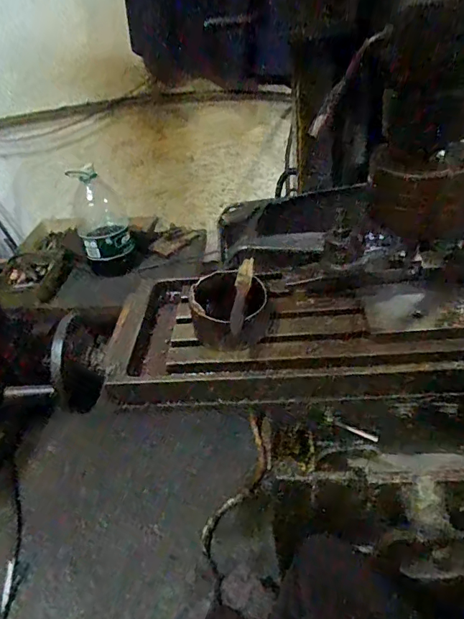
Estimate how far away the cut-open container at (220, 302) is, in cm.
61.3
